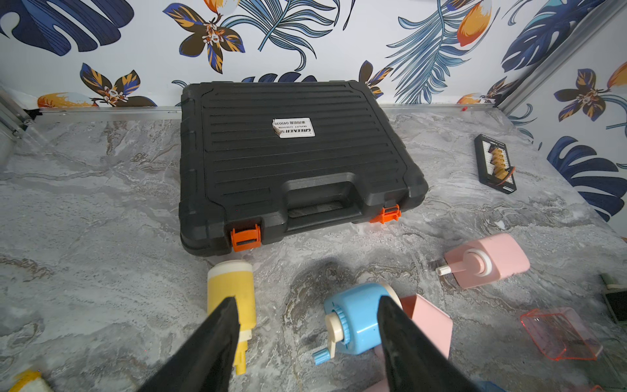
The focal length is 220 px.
From the surface at <404, 198> to the blue sharpener near <360, 319> it is 18.9cm.
From the camera's viewpoint, the closer of the blue sharpener near <360, 319> and the surface at <327, 238> is the blue sharpener near <360, 319>.
Measured in 3D, the distance from the surface at <320, 171> to the surface at <82, 347> is 32.9cm.
The surface at <251, 186> has a depth from the camera of 28.7cm.
